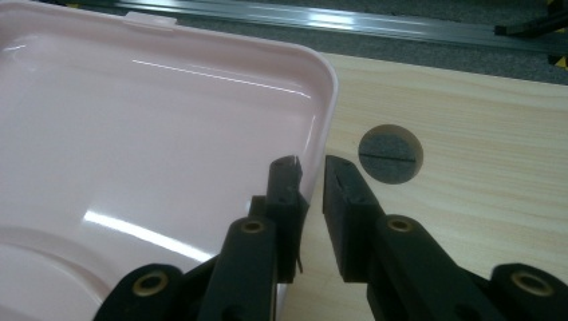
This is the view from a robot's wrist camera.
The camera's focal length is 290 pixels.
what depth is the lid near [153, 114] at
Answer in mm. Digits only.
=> 186
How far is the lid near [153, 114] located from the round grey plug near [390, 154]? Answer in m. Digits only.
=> 0.180
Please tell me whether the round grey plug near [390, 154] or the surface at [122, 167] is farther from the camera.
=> round grey plug near [390, 154]
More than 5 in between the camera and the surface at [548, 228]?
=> Yes.
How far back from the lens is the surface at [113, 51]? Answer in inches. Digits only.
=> 7.6
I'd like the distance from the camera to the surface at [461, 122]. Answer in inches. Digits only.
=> 9.0
